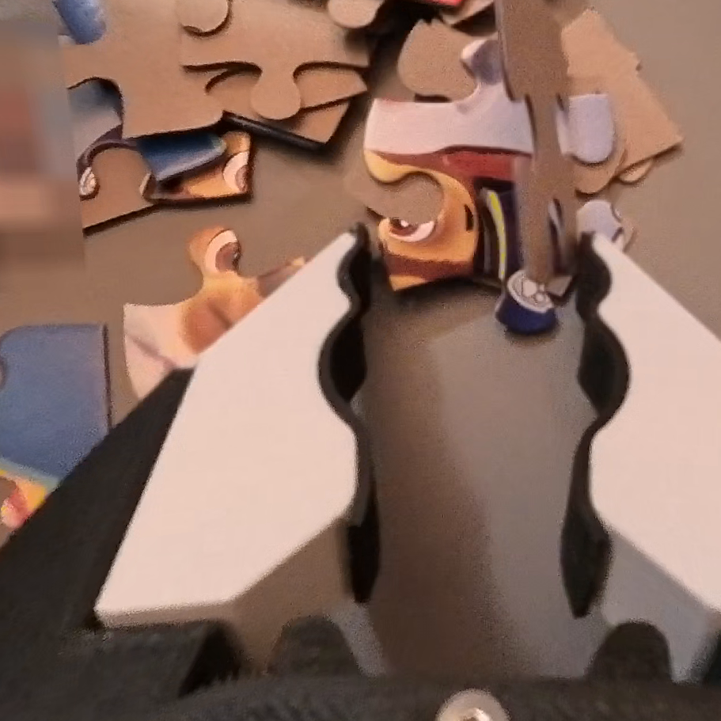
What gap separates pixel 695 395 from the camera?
0.082 metres

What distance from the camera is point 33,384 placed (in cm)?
16.7

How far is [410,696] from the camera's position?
0.055m

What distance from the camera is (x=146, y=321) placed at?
165 mm

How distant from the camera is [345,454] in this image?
82 millimetres

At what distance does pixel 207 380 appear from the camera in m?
0.096

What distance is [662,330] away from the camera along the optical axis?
0.093 metres

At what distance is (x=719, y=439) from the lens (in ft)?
0.248
